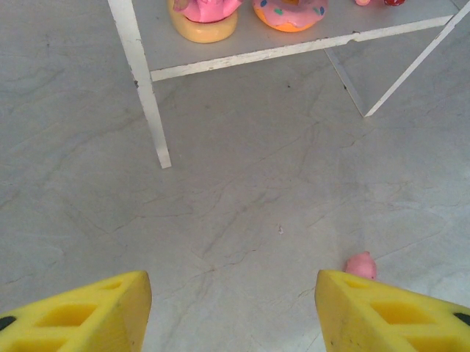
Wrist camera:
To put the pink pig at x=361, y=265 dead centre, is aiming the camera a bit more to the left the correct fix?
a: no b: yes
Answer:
a
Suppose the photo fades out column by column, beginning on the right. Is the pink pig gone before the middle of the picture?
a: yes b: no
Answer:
a
